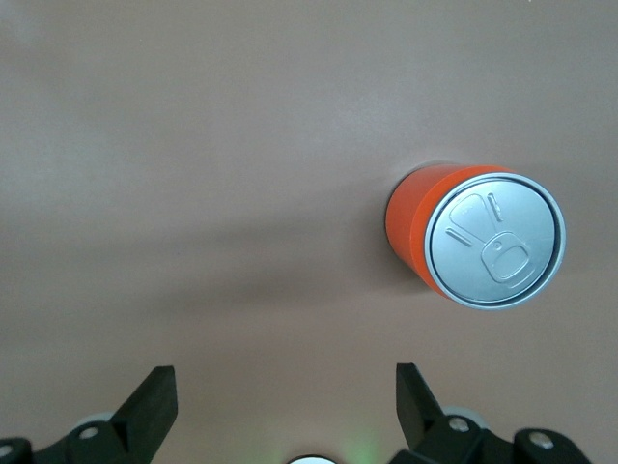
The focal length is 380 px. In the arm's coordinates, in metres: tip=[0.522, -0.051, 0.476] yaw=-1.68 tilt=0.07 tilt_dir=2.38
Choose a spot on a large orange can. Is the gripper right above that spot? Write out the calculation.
Large orange can: at (475, 247)
Spot straight below the gripper: (313, 221)
Gap right in the picture ≈ 0.194 m
Gap up in the picture ≈ -0.005 m
Picture right, in the arm's axes = (cos(yaw), sin(yaw)) = (cos(-1.68), sin(-1.68)) = (-0.109, -0.994)
Picture up, in the arm's axes = (-sin(yaw), cos(yaw)) = (0.994, -0.109)
Move = gap right · picture right + gap up · picture up = 0.194 · (-0.109, -0.994) + (-0.005) · (0.994, -0.109) = (-0.026, -0.192) m
New position = tip + move = (0.522, -0.051) + (-0.026, -0.192) = (0.496, -0.243) m
Distance to move = √((-0.026)² + (-0.192)²) = 0.194 m
Lined up (within 0.02 m)? 0.194 ≥ 0.02, so no
